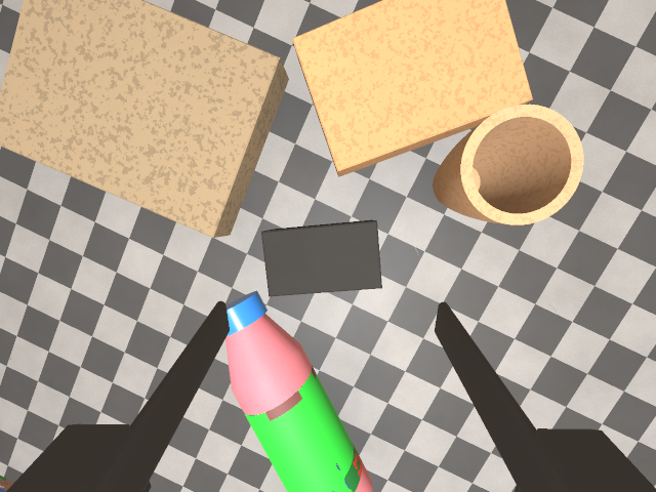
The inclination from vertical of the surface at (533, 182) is 5 deg.
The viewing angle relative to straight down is 7 deg.
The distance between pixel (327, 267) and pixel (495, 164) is 10.6 cm.
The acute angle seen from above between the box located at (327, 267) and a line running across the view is 5 deg.
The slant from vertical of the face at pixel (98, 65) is 90 deg.
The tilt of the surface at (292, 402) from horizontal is 33 deg.
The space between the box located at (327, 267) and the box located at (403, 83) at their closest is 2.9 cm.
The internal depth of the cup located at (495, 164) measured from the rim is 5.8 cm.
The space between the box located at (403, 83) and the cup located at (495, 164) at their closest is 0.9 cm.
